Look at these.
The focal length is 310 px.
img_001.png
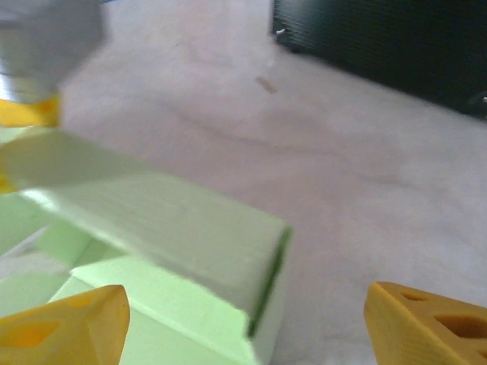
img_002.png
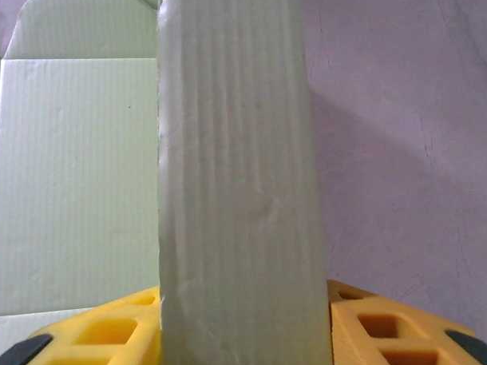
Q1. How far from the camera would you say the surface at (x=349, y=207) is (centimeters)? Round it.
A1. 18cm or so.

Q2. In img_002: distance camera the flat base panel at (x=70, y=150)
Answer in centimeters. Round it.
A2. Roughly 17cm.

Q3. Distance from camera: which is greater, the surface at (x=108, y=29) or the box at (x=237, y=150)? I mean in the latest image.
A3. the surface at (x=108, y=29)

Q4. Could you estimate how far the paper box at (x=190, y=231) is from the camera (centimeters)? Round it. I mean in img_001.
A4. It's roughly 12cm from the lens.

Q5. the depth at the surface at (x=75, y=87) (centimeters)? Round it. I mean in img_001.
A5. About 38cm.

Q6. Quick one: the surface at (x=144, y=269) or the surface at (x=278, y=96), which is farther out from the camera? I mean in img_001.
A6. I think the surface at (x=278, y=96).

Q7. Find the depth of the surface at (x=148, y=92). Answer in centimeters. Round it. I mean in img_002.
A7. I'd say 18cm.

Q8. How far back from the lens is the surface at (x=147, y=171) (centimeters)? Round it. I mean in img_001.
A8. 14cm.

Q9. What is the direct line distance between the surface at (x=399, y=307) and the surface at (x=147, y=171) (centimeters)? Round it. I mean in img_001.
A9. Looks like 11cm.

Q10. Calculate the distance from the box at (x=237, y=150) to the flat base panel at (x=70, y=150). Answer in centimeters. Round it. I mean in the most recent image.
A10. Close to 13cm.

